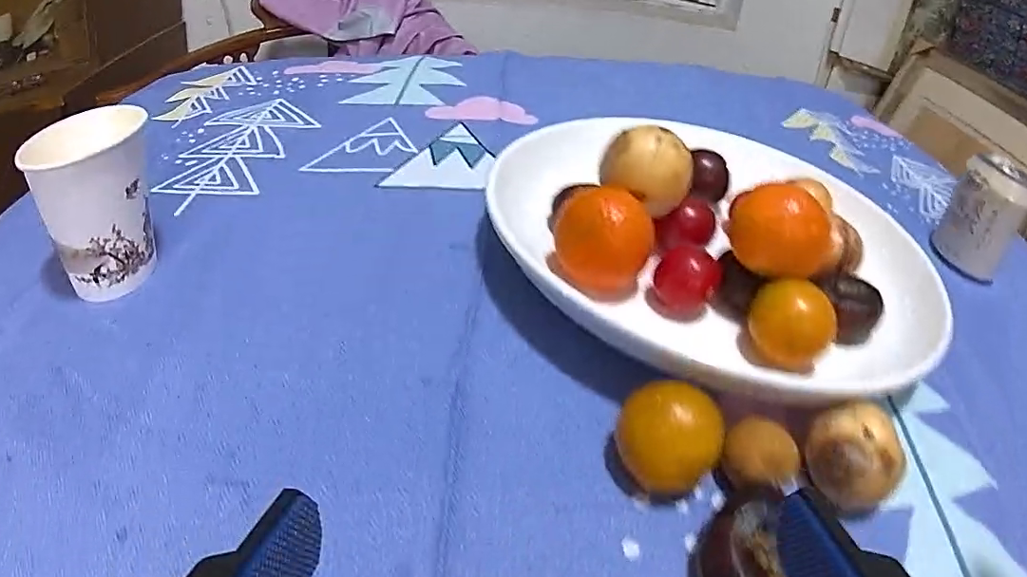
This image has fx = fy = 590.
Determine the physical width of the orange at x=605, y=235.
a. 0.090 metres
b. 0.189 metres
c. 0.021 metres
d. 0.043 metres
-> d
Depth-wise, the white plate at x=912, y=339 or the paper cup at x=83, y=167: which comes first?
a. the white plate
b. the paper cup
-> b
What is the depth value of the orange at x=605, y=235?
a. 0.244 metres
b. 0.114 metres
c. 0.053 metres
-> a
